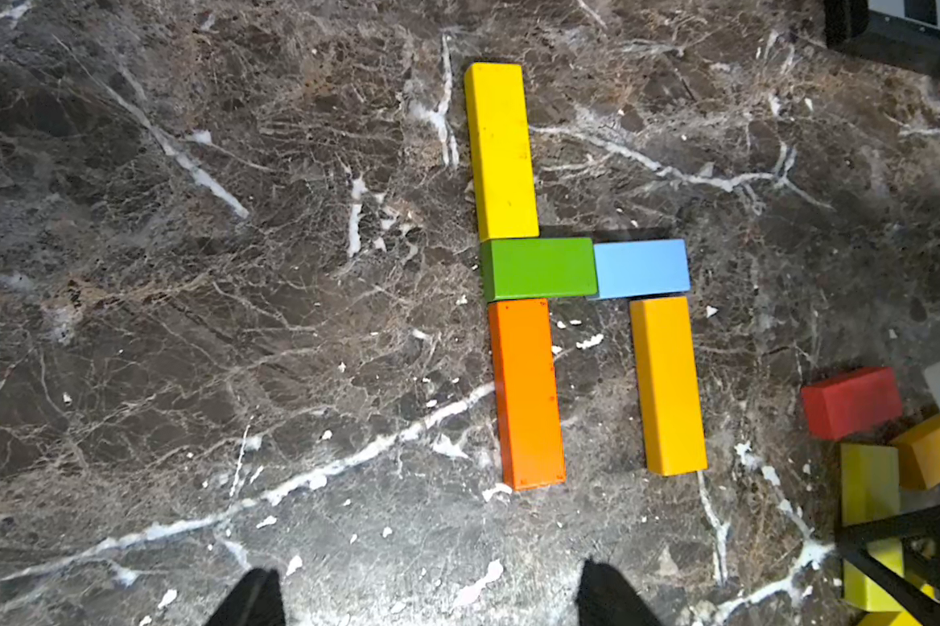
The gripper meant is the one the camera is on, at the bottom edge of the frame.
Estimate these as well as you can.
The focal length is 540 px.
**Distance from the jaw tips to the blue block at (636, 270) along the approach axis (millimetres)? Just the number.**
210

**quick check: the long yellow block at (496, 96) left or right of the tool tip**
right

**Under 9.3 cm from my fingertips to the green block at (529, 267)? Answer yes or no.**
No.

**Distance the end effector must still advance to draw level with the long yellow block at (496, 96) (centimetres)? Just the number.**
24.1

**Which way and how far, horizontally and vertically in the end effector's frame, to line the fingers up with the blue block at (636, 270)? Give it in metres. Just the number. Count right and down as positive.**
0.119, 0.043

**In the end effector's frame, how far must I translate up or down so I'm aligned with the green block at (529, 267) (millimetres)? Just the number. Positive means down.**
34

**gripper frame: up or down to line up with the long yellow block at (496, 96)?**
up

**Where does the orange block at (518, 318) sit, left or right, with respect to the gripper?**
right

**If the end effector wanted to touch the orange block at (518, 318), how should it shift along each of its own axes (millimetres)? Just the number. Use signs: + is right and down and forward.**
50, 54, 181

